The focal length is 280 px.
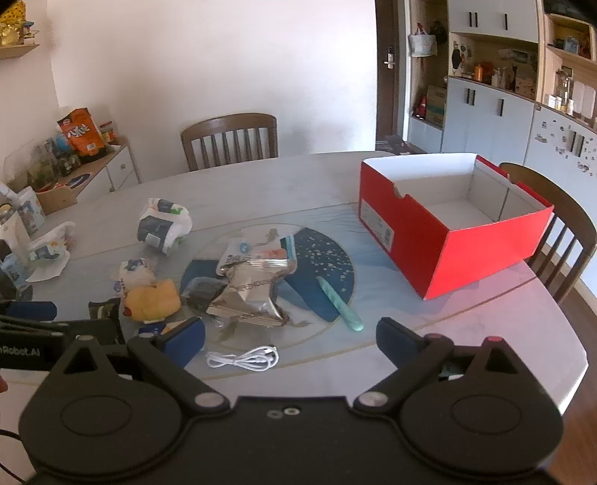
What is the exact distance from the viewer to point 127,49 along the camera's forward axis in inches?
32.31

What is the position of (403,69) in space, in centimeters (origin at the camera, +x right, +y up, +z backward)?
(120.9, 203.5, -236.0)

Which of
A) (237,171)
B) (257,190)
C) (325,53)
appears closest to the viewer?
(257,190)

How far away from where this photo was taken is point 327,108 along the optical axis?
4.078 feet

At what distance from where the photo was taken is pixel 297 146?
52.89 inches

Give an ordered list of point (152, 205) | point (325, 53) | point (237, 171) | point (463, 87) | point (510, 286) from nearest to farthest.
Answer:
point (510, 286) < point (152, 205) < point (237, 171) < point (325, 53) < point (463, 87)

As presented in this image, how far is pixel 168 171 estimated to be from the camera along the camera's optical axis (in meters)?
1.268

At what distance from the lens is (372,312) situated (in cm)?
31.9

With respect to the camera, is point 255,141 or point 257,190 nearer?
point 257,190

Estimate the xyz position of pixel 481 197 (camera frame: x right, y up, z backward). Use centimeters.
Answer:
(38.5, 11.9, -46.2)

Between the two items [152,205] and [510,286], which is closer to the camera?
[510,286]

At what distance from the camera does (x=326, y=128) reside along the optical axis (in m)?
1.311

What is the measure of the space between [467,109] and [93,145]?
8.639ft

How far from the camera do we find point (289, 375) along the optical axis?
0.868 feet

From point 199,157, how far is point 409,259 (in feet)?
3.867

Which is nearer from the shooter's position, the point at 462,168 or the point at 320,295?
the point at 320,295

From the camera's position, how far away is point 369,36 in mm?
1010

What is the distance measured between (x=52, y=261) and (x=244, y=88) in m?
1.074

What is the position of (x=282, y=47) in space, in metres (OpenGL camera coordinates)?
(-0.045, 0.947, -1.008)

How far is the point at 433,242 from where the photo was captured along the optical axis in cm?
28.3

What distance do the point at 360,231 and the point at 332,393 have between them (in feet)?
0.891

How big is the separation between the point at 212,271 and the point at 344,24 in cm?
130.6
